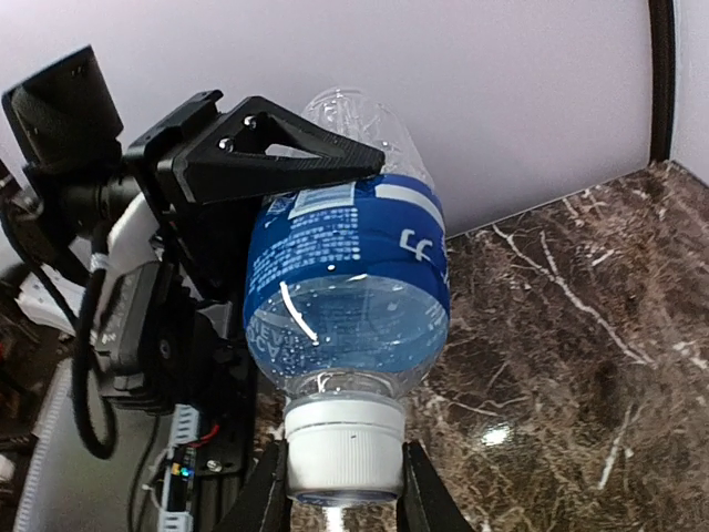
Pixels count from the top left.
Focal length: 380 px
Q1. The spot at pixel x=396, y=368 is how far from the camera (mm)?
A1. 102

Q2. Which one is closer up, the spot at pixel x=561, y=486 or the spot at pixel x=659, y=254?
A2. spot at pixel x=561, y=486

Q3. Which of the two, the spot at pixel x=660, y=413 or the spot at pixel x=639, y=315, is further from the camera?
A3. spot at pixel x=639, y=315

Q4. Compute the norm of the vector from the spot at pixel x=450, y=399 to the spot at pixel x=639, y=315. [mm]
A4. 226

